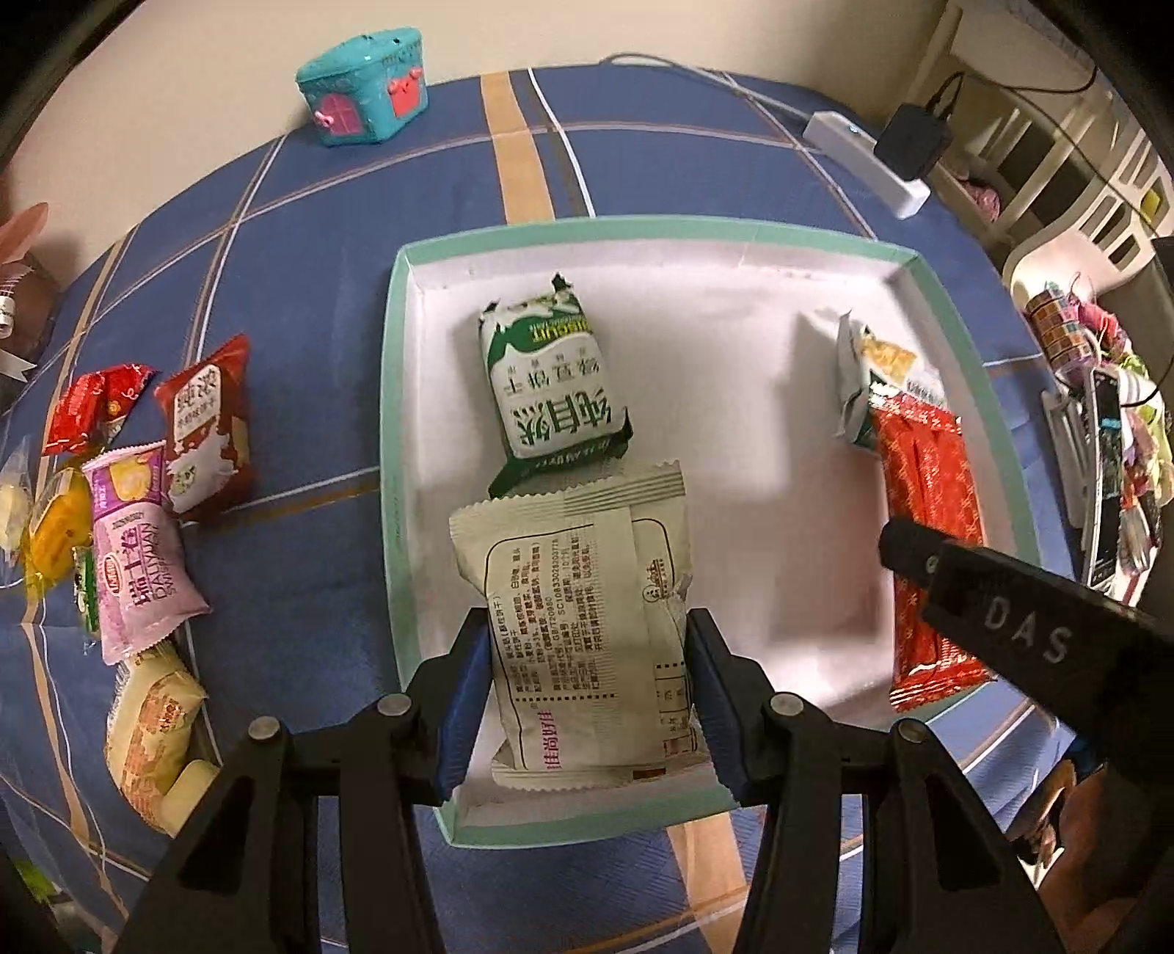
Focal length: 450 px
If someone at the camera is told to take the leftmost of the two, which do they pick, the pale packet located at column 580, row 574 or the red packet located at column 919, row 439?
the pale packet

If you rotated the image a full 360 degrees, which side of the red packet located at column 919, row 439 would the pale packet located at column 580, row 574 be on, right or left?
left

